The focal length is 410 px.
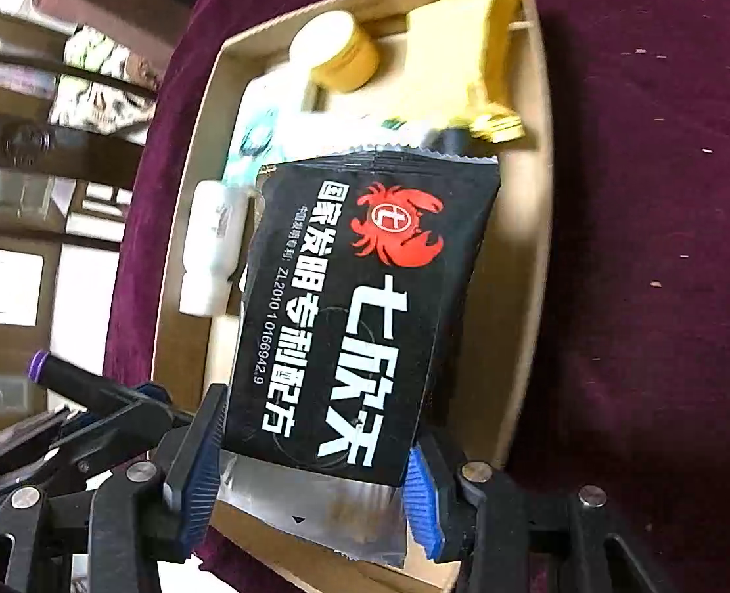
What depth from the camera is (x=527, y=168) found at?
0.152 meters

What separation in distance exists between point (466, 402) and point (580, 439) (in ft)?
0.164

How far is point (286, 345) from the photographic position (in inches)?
3.95

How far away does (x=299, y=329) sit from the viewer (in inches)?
3.97

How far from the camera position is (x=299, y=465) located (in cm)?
9.9

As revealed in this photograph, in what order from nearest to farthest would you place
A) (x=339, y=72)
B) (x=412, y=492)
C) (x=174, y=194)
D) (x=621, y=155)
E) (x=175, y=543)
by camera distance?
(x=175, y=543)
(x=412, y=492)
(x=621, y=155)
(x=339, y=72)
(x=174, y=194)

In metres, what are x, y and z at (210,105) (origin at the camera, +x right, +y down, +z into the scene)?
(-0.098, -0.127, 0.229)

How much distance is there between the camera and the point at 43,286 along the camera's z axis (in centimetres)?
216.8

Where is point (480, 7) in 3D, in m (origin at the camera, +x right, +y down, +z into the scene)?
(0.054, -0.122, 0.135)

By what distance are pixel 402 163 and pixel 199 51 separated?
287mm

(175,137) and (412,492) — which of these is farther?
(175,137)

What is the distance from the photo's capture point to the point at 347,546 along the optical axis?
106 millimetres

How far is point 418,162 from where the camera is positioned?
11.2 centimetres

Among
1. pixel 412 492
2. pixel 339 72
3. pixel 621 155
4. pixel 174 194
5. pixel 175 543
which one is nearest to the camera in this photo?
pixel 175 543

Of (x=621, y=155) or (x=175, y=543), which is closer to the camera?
(x=175, y=543)

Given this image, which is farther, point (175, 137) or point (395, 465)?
point (175, 137)

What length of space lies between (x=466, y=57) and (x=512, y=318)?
0.352 ft

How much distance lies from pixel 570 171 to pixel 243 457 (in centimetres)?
15.7

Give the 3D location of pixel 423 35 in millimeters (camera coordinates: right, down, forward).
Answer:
(30, -116, 153)

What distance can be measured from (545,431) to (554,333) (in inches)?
1.47

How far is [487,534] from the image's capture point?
6.7 cm

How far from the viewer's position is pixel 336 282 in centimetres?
10.4

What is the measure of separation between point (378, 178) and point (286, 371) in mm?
59
